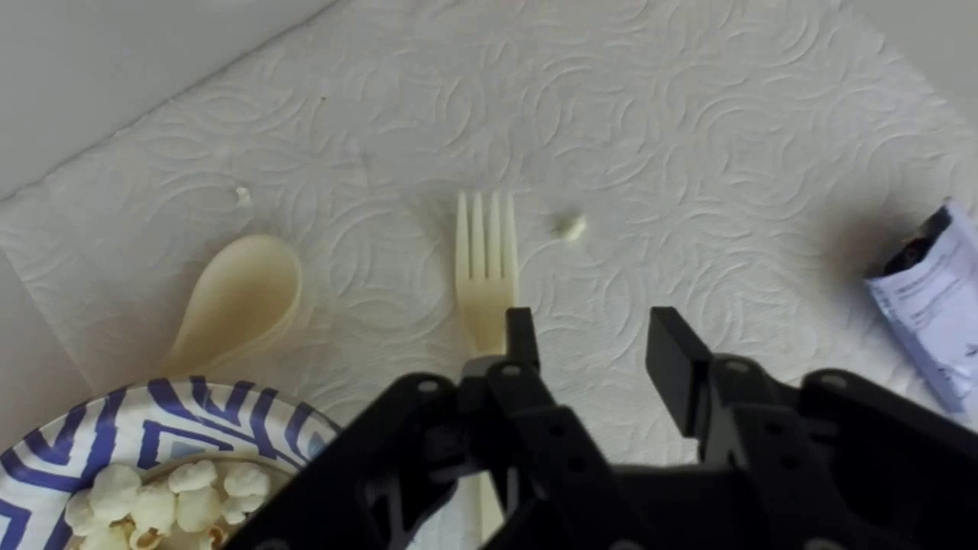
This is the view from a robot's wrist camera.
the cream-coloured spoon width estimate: 0.04 metres
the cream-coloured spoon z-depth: 0.21 metres
